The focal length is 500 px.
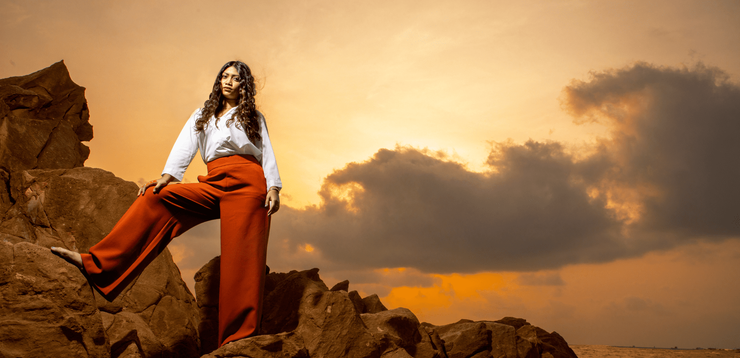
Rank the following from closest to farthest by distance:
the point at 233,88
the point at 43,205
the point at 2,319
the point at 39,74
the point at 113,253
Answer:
1. the point at 2,319
2. the point at 113,253
3. the point at 233,88
4. the point at 43,205
5. the point at 39,74

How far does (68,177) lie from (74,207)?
1.20 feet

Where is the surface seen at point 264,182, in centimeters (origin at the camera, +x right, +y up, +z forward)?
(-91, -3, 428)

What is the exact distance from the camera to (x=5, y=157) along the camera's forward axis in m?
6.16

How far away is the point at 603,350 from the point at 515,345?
6.20 metres

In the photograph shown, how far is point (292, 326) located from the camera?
4.73 meters

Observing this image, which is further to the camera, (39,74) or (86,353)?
(39,74)

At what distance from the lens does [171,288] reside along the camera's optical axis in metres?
5.04

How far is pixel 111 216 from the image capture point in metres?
5.26

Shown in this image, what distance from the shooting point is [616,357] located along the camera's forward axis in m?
9.91

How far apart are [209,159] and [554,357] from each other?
591 cm

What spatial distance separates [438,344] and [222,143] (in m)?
3.36

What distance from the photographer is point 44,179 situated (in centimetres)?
554

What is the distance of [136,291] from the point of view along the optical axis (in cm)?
488

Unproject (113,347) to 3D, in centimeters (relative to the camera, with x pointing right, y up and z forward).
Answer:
(-191, -125, 368)

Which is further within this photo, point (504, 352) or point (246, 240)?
point (504, 352)

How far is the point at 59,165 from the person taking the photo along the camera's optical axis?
6.71 metres

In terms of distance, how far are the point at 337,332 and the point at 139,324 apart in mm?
1762

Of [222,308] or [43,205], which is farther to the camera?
[43,205]

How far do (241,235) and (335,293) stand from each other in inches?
44.5

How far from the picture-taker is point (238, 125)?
13.9 feet

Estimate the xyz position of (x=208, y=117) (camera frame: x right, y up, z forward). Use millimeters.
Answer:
(-1419, 543, 4348)

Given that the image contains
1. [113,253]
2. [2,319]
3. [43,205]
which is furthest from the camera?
[43,205]
